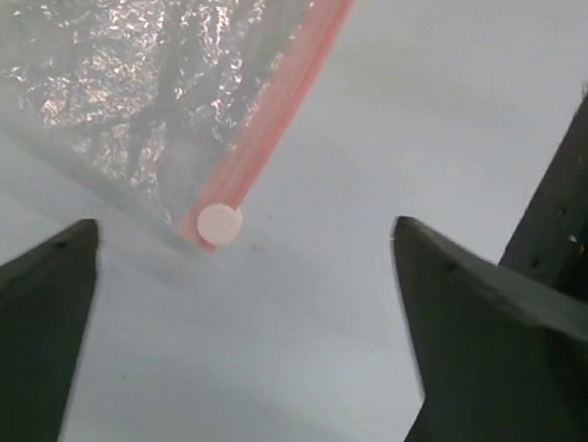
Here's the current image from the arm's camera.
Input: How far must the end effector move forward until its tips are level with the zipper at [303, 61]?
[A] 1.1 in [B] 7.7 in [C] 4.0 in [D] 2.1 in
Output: C
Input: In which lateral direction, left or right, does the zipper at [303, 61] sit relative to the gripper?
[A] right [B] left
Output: A
